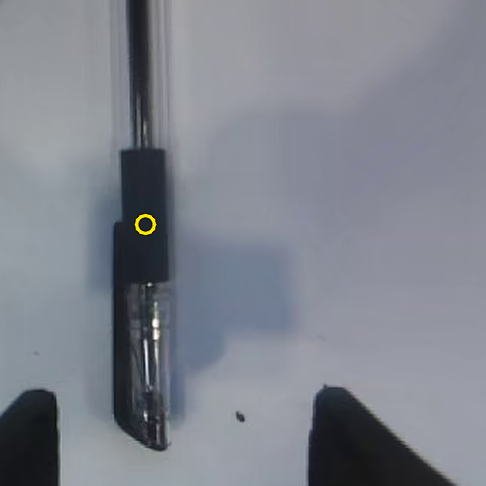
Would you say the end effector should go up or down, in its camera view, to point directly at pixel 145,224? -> up
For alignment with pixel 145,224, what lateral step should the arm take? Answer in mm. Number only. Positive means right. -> -8
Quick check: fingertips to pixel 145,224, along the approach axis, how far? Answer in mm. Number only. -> 44
